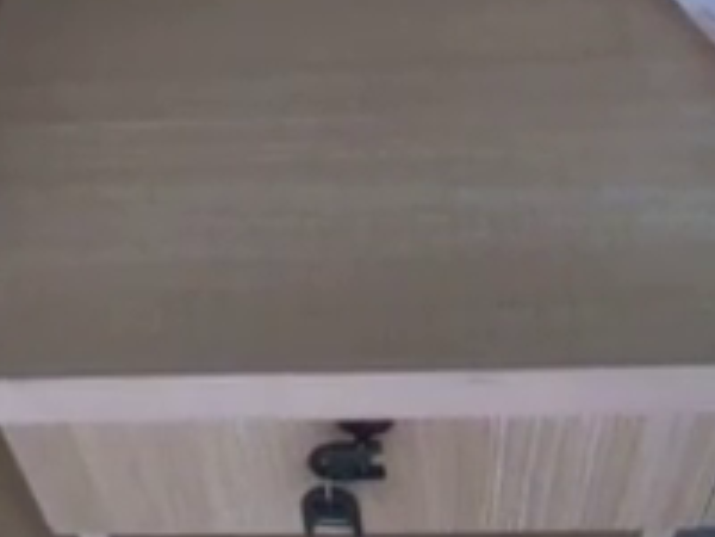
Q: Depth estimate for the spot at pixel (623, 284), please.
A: ~0.435 meters
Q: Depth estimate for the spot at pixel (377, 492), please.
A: ~0.490 meters
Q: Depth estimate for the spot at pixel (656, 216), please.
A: ~0.454 meters
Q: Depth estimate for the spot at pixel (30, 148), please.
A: ~0.486 meters
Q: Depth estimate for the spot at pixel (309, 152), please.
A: ~0.481 meters
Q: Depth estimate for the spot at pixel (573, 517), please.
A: ~0.516 meters
